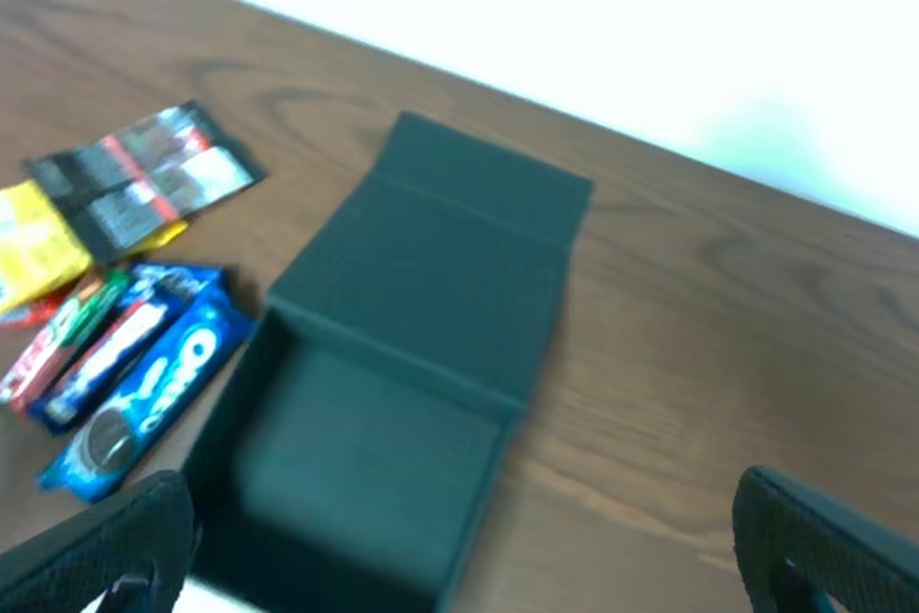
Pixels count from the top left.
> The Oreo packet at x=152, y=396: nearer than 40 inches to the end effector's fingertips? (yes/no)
Yes
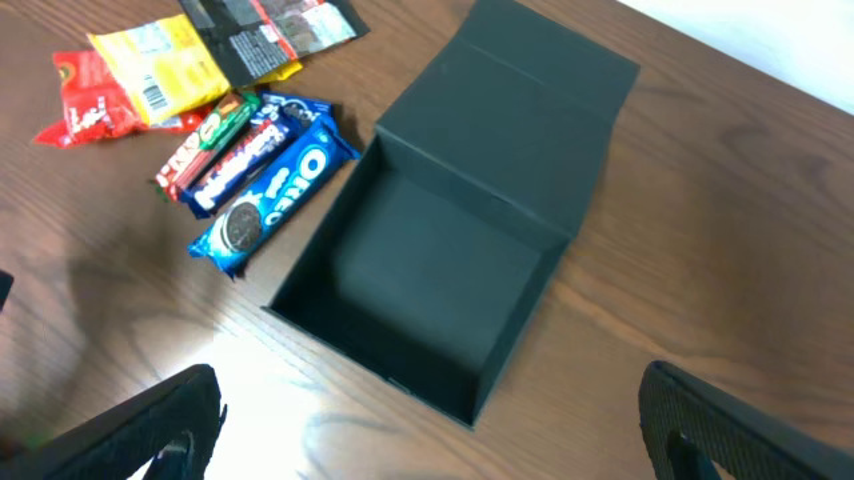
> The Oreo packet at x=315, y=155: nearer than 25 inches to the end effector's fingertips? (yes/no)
Yes
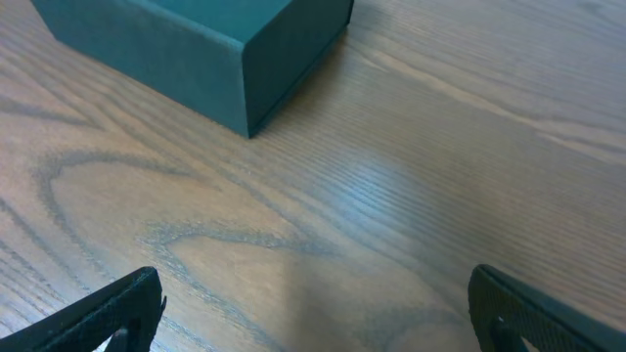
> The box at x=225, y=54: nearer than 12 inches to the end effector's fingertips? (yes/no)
Yes
